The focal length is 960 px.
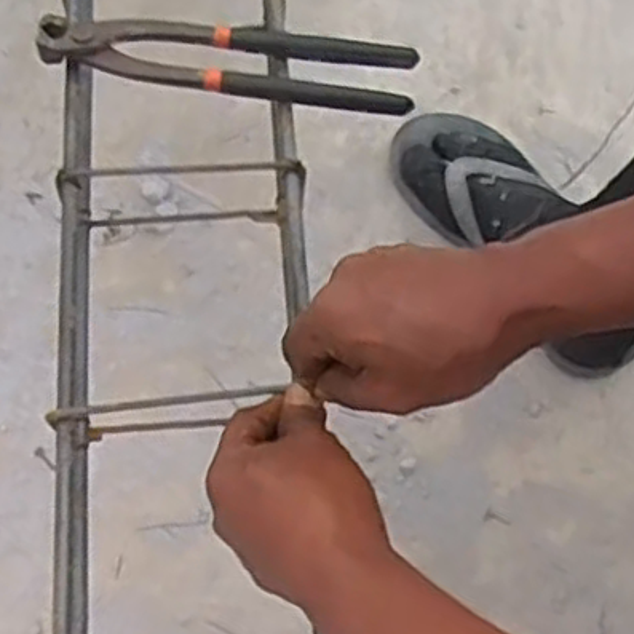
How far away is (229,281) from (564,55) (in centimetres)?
37.6

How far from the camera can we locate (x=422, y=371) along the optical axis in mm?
405

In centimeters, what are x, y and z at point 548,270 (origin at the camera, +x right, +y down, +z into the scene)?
(8.9, -1.8, 37.1)

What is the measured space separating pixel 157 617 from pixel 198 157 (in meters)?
0.375

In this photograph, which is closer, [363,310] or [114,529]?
[363,310]

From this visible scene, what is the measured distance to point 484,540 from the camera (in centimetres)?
72.1

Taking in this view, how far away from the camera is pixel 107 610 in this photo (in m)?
0.681

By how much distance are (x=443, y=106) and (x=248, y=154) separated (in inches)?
7.03

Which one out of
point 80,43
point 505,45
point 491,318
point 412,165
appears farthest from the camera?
point 505,45

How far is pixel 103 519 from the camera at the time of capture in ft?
2.315

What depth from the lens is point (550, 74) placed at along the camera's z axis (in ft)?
2.836

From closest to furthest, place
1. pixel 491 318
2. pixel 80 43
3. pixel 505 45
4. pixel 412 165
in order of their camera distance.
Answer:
pixel 491 318, pixel 80 43, pixel 412 165, pixel 505 45

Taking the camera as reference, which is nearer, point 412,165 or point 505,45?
point 412,165

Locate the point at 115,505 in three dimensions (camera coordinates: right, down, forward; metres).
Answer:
(-0.148, 0.138, 0.711)

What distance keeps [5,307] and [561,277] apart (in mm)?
518

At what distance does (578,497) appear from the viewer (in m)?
0.729

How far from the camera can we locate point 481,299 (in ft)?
1.259

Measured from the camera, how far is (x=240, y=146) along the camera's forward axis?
0.830 m

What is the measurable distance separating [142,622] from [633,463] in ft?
1.242

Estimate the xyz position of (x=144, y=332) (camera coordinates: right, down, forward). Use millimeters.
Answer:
(-135, 12, 750)

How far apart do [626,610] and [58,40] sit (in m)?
0.554

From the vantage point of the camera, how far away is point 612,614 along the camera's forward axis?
711 mm
